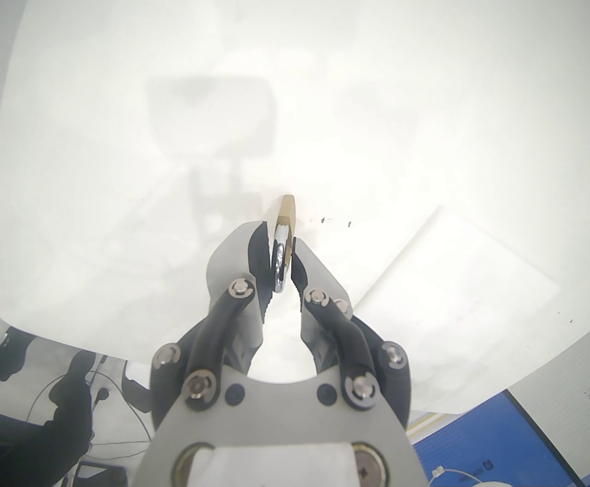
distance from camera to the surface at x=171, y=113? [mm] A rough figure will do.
117
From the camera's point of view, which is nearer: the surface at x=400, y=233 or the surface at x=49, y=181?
surface at x=49, y=181
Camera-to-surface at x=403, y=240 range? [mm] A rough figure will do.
191
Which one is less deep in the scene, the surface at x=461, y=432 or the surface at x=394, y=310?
surface at x=394, y=310
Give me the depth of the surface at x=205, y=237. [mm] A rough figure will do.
162
